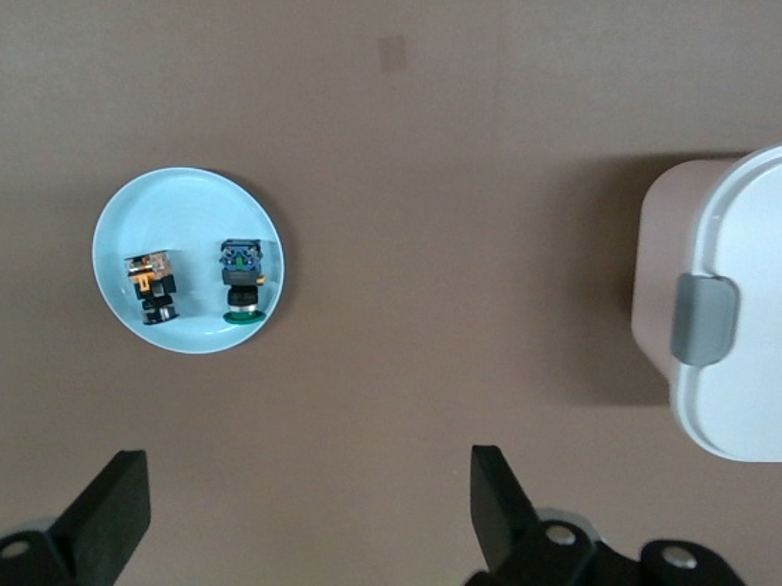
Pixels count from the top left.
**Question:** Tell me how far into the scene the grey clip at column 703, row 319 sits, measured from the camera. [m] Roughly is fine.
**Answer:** 0.37 m

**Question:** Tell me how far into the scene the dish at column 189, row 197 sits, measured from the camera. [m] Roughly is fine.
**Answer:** 0.52 m

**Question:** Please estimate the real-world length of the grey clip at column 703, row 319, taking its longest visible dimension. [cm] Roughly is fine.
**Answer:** 7 cm

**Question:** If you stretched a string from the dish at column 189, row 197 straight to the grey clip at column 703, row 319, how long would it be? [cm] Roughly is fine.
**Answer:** 43 cm

